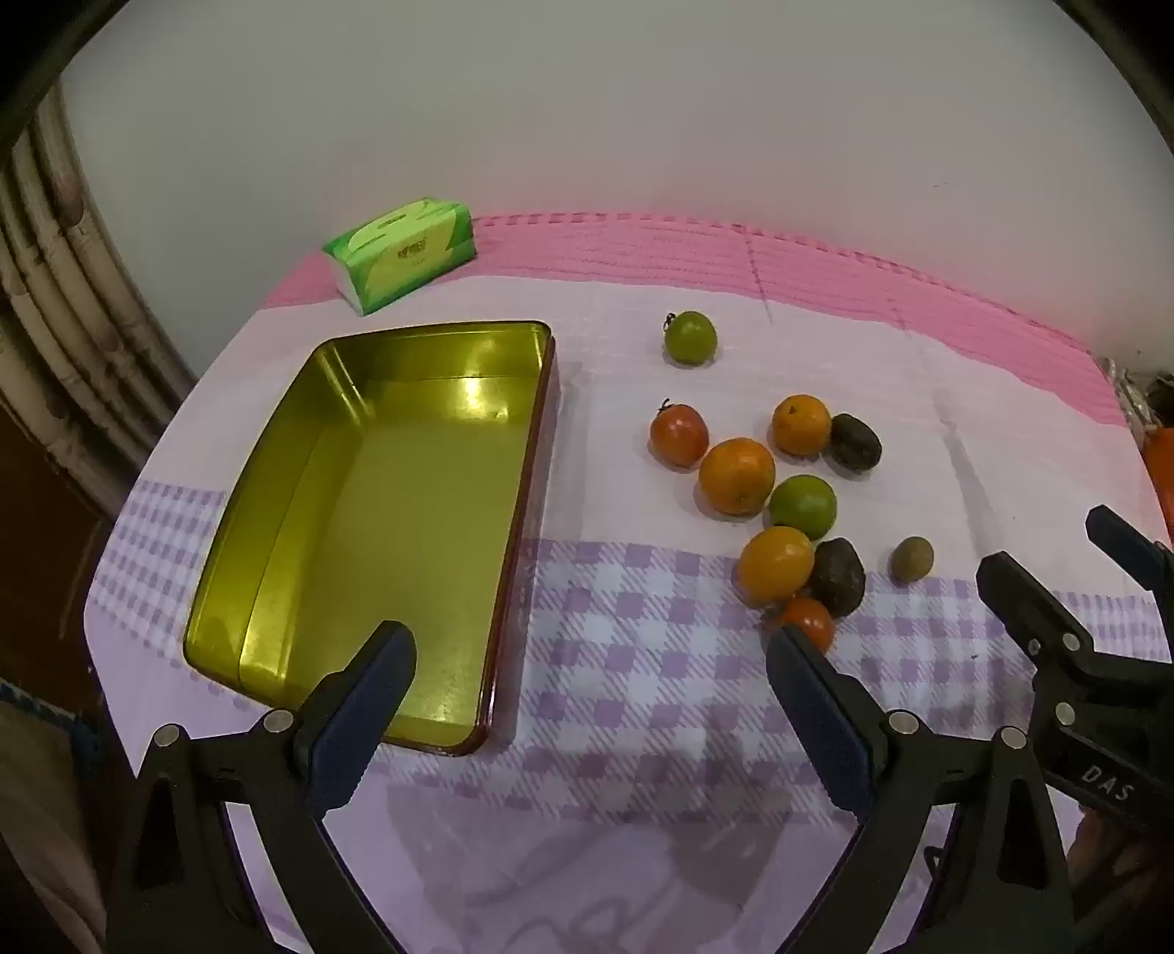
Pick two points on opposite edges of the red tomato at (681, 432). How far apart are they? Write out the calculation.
Actual size ≈ 3.3 cm
Edges: (663, 461), (696, 410)
Size in pixels = √((696 − 663)² + (461 − 410)²) = 61 px
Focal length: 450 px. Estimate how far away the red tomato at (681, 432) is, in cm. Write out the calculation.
Depth = focal length × actual size ÷ size in pixels = 450 × 3.3 ÷ 61 = 24.3 cm
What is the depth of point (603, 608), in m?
0.207
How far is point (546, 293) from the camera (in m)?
0.350
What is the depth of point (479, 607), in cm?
21.1
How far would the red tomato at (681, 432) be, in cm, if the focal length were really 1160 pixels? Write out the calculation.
Depth = focal length × actual size ÷ size in pixels = 1160 × 3.3 ÷ 61 = 62.8 cm
